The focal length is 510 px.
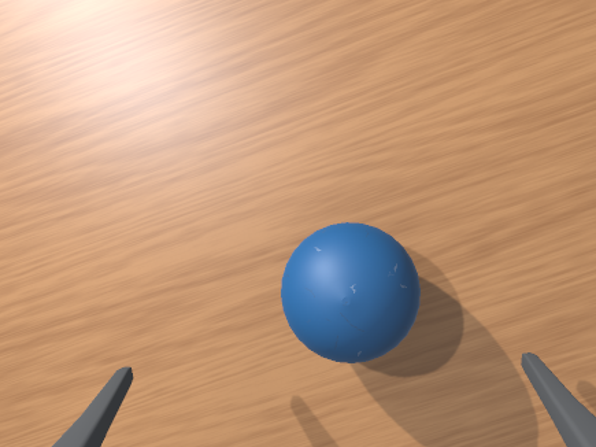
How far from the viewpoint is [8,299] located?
0.186 metres

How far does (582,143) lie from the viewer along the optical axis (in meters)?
0.157

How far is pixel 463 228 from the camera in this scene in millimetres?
163

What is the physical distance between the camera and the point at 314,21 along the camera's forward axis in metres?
0.171

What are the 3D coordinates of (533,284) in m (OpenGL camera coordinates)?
(0.075, -0.019, -0.159)

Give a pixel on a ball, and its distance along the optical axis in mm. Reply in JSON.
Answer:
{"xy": [350, 292], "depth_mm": 129}

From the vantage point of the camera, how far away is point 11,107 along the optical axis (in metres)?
0.187

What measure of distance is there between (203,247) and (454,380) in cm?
9.3

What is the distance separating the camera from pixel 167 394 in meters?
0.177

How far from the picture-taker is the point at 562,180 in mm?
158

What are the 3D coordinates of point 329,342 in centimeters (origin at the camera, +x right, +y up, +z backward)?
(0.8, -3.1, -13.3)

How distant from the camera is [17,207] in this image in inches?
7.33

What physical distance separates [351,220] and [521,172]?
0.185ft

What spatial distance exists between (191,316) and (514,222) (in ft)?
0.362
